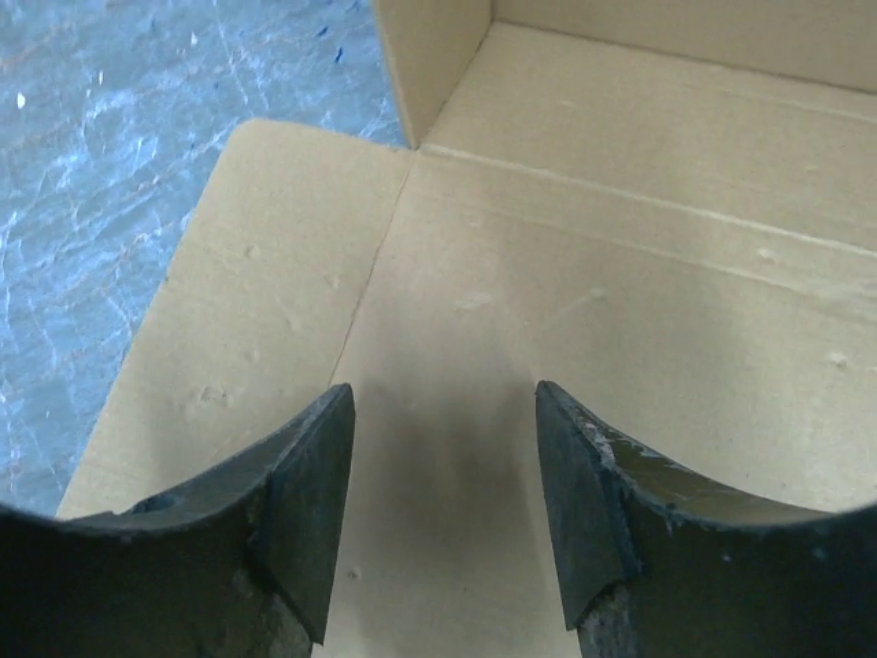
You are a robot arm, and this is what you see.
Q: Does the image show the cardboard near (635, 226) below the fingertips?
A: no
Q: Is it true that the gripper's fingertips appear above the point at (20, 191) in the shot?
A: no
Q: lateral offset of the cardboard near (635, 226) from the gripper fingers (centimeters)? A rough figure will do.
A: 6 centimeters to the right
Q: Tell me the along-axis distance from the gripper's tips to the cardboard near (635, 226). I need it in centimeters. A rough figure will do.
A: 5 centimeters
